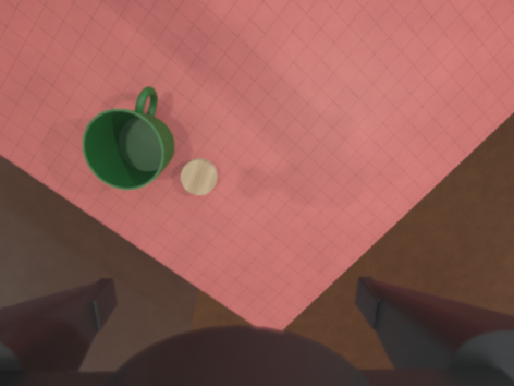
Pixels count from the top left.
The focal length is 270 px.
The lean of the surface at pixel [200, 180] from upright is 90°.
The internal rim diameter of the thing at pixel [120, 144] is 86 millimeters.
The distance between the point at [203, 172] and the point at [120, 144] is 126 millimeters.
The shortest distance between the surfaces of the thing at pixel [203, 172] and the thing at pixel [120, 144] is 20 millimeters.
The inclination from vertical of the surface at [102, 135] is 3°.
